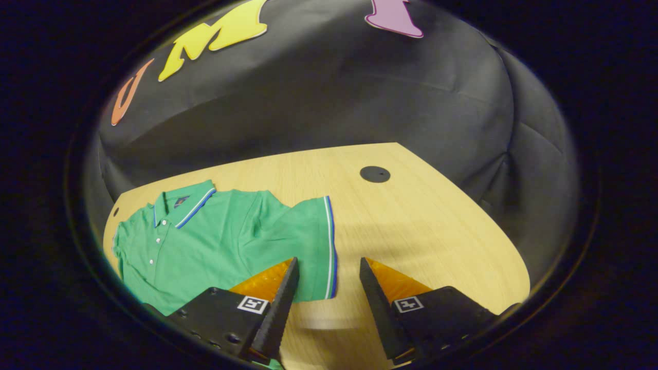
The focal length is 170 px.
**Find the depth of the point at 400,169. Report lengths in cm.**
It's roughly 29.4 centimetres from the lens.

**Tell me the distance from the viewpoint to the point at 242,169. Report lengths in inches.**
The point at 242,169 sits about 12.6 inches away.

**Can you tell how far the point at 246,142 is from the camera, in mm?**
Its depth is about 347 millimetres.

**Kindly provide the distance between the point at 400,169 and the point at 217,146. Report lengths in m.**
I get 0.432 metres.

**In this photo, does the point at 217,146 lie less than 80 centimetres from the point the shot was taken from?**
Yes.

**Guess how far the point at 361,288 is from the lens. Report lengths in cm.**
It's about 12.6 centimetres away.

